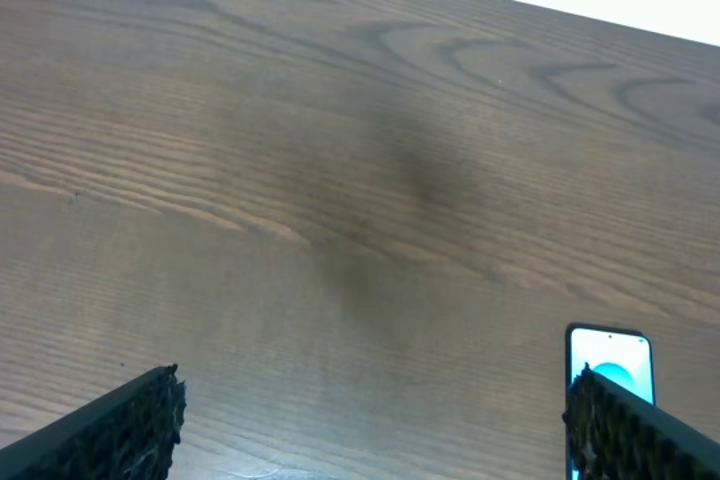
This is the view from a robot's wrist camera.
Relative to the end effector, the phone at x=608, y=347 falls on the right.
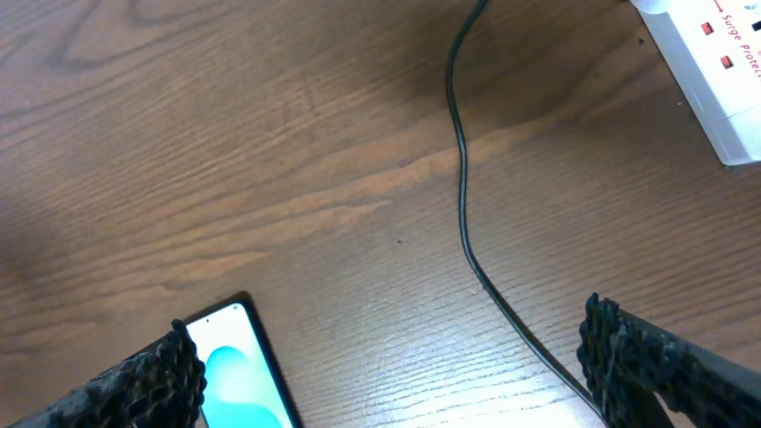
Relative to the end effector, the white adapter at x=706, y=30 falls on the right.
